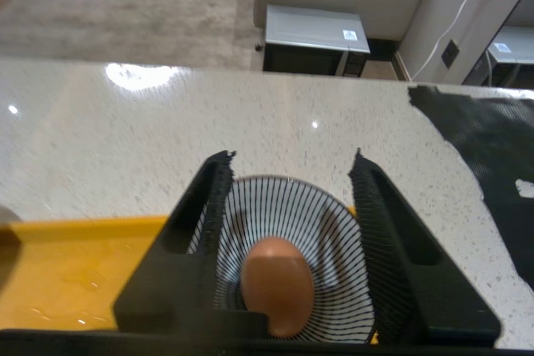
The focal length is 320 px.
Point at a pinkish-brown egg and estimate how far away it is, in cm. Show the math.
Location: (277, 284)
Opposite edges: (243, 295), (312, 280)
Size in the image = √((312 - 243)² + (295 - 280)²) = 71 px
Actual size ≈ 3.7 cm
Distance = focal length × actual size / size in the image = 320 × 3.7 / 71 = 16.7 cm
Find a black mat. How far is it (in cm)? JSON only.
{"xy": [512, 148], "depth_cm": 31.3}
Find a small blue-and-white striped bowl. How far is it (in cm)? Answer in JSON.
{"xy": [289, 207], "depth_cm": 18.6}
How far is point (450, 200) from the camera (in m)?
0.267
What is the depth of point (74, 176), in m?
0.244
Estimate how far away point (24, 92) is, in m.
0.290
